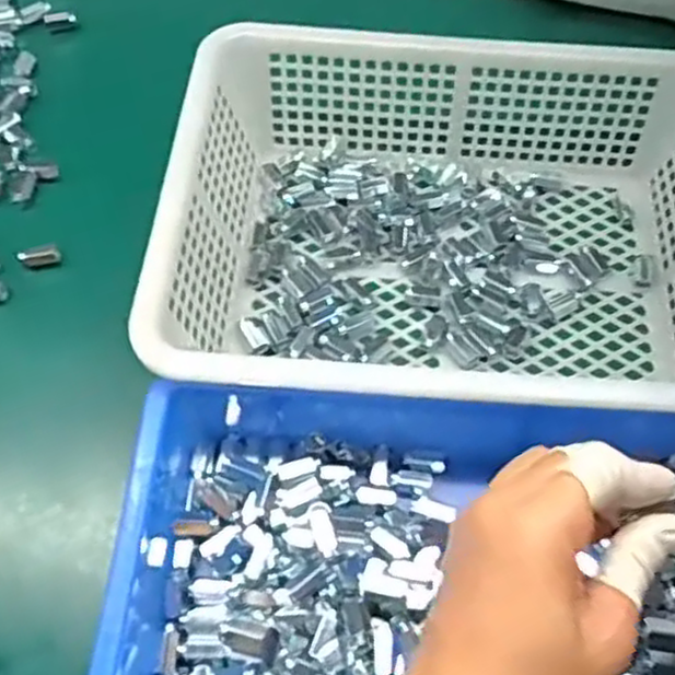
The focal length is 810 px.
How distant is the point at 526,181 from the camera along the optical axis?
0.52 metres

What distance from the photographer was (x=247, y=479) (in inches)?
16.22

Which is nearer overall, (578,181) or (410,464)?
(410,464)

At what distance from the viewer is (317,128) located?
520mm

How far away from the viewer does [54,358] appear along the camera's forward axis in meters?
0.47

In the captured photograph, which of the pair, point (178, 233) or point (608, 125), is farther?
point (608, 125)

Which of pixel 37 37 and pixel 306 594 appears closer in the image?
pixel 306 594

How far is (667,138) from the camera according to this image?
487mm

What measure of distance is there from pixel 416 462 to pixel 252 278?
14.9cm

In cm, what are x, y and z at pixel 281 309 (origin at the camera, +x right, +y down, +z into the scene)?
(-3.2, -1.7, 47.6)

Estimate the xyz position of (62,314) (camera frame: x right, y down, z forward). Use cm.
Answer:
(-16.0, -1.4, 48.2)

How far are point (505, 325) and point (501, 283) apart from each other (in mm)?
28

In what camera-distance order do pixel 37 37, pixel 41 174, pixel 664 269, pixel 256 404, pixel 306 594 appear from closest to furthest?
1. pixel 306 594
2. pixel 256 404
3. pixel 664 269
4. pixel 41 174
5. pixel 37 37

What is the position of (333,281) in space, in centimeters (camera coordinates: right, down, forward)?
(-0.2, -3.4, 48.9)

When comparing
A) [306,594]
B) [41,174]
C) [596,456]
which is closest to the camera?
[596,456]

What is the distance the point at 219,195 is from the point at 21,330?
5.44 inches

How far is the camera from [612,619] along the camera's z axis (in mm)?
284

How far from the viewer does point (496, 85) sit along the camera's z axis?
484 mm

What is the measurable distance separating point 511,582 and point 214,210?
0.27 metres

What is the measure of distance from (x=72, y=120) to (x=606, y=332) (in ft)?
1.23

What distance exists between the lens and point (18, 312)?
1.591ft

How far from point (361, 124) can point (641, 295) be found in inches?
8.14

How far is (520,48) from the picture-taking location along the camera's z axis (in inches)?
18.23
